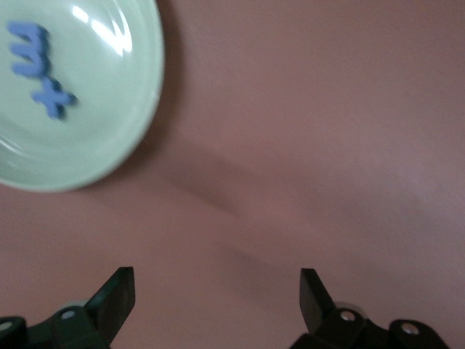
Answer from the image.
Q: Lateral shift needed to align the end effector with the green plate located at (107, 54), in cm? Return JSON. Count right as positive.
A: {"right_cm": -8.5}
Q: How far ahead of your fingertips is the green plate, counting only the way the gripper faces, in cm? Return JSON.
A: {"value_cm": 5.7}
